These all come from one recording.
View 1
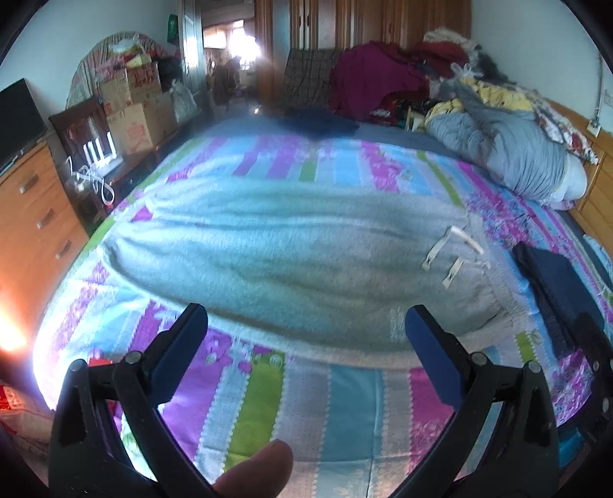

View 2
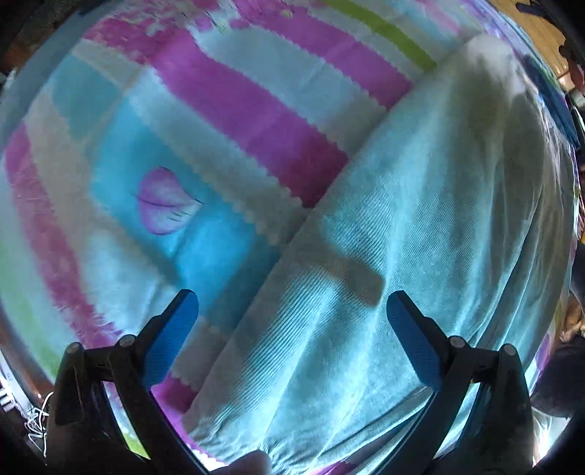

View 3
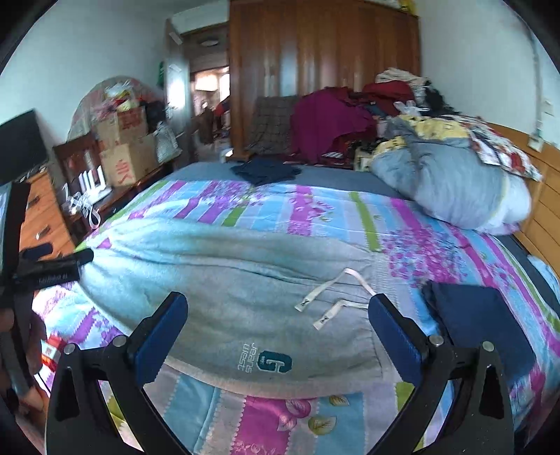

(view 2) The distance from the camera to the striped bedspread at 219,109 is 10.3 centimetres.
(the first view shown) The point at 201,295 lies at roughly 32.7 centimetres from the camera.
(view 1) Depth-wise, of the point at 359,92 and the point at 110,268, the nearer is the point at 110,268.
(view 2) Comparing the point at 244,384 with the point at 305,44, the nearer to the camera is the point at 244,384.
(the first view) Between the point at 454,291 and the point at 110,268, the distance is 63.3 centimetres.
